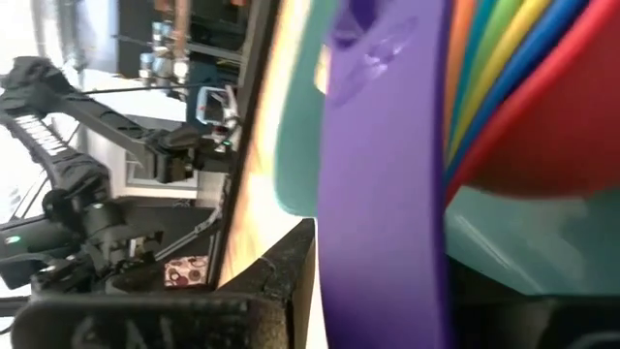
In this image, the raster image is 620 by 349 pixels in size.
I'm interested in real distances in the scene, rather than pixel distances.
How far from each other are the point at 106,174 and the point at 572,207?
1.665ft

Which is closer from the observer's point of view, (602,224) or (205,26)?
(602,224)

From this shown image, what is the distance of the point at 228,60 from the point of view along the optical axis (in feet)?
8.385

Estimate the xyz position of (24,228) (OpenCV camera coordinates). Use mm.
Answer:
(-338, 63, 366)

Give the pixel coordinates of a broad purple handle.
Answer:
[387,195]

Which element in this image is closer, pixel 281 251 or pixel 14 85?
pixel 281 251

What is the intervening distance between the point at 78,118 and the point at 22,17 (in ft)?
12.664

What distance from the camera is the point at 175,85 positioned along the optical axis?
7.902ft

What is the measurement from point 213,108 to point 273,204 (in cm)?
217.8

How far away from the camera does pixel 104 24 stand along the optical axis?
3.471 meters

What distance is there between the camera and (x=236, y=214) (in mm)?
612

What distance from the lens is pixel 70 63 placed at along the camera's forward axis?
3.634 m

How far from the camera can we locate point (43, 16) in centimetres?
331.3

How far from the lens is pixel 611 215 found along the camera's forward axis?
9.8 cm

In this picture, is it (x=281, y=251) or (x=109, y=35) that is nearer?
(x=281, y=251)

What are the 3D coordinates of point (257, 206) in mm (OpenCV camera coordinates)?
(-81, 47, 477)

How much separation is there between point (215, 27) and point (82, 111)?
2.339m

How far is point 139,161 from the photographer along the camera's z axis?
20.60 inches
